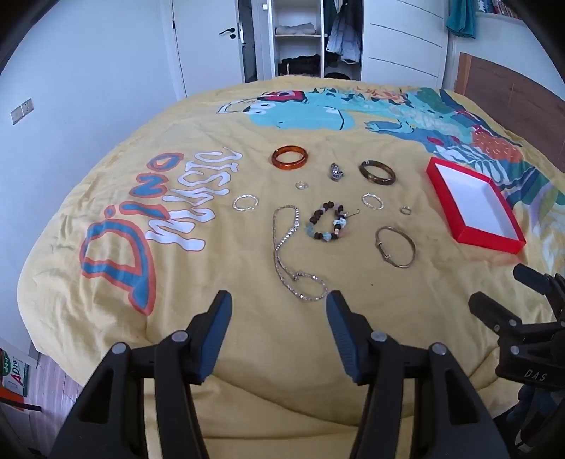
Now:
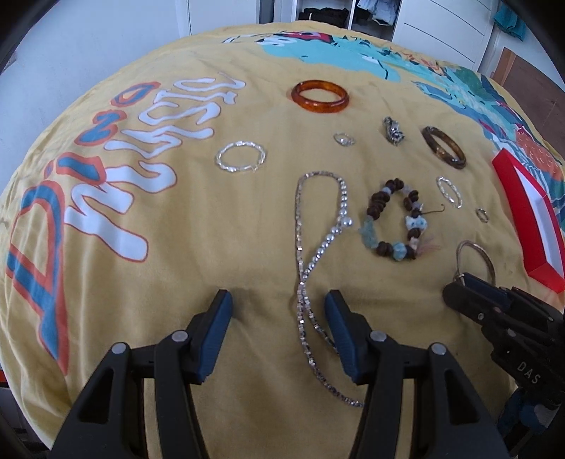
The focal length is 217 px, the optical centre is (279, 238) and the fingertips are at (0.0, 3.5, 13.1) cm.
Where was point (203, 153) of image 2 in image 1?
[226, 202]
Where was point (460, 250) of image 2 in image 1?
[379, 232]
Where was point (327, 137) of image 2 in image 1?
[291, 185]
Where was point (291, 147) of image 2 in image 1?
[271, 195]
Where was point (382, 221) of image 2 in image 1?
[319, 223]
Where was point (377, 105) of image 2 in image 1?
[327, 156]
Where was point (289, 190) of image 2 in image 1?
[269, 216]
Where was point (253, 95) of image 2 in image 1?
[247, 163]
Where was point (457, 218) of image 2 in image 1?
[377, 215]
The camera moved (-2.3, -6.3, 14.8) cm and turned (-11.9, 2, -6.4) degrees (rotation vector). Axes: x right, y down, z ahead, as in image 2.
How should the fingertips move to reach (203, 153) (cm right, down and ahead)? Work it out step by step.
Same point in image 1: (226, 202)
Lens distortion: too large to triangulate
Estimated depth ~ 15.7 cm
Right of the camera ~ -6.1 cm
Down from the camera ~ -6.8 cm
From the fingertips = (right, down, depth) - fingertips = (-6.1, -6.8, 15.7) - (0.0, 3.5, 13.1) = (-6.1, -10.3, 2.6) cm
Would the fingertips close on that exact spot? no
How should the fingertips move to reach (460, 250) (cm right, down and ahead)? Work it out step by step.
Same point in image 1: (379, 232)
Lens distortion: too large to triangulate
Estimated depth ~ 13.5 cm
Right of the camera ~ 15.2 cm
Down from the camera ~ 1.0 cm
From the fingertips = (right, down, depth) - fingertips = (15.2, 1.0, 13.5) - (0.0, 3.5, 13.1) = (15.2, -2.5, 0.4) cm
Would the fingertips close on that exact spot? no
